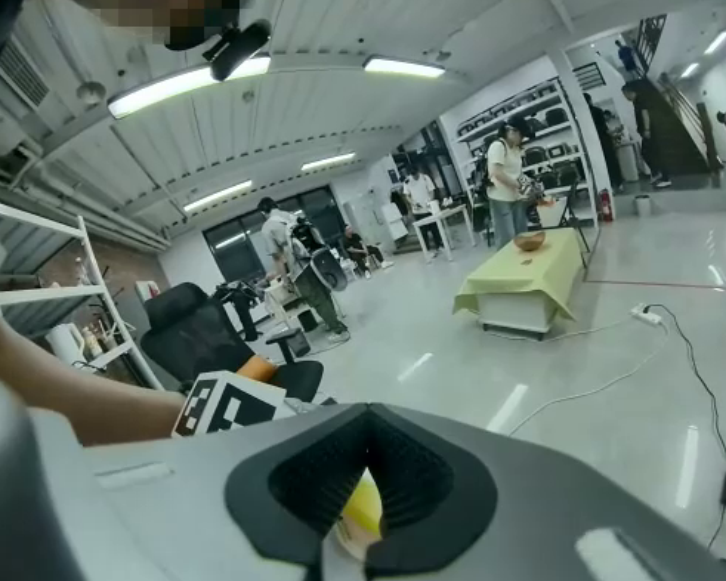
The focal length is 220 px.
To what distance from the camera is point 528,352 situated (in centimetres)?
109.8

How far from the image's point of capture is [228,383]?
0.15m

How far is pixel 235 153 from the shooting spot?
2839 millimetres

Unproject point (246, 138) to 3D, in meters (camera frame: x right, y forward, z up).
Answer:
(-1.639, 2.600, 2.133)

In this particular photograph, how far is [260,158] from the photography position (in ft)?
10.46

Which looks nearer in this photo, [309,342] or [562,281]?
[562,281]

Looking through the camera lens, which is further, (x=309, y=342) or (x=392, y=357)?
(x=309, y=342)

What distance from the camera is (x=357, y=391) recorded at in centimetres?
151.4

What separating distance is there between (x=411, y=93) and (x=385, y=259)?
3.33m

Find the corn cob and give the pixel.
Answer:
(361, 509)

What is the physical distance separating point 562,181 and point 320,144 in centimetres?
385.6

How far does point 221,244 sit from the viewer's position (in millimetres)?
4122

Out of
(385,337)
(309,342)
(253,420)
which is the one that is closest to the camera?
(253,420)

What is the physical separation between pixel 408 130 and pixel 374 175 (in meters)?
1.31

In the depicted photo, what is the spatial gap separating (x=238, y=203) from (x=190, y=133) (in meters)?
2.38

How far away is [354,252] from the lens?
4807 mm

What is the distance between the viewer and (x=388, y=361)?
5.536ft

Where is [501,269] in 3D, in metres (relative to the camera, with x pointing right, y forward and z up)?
(0.870, 1.262, 0.134)
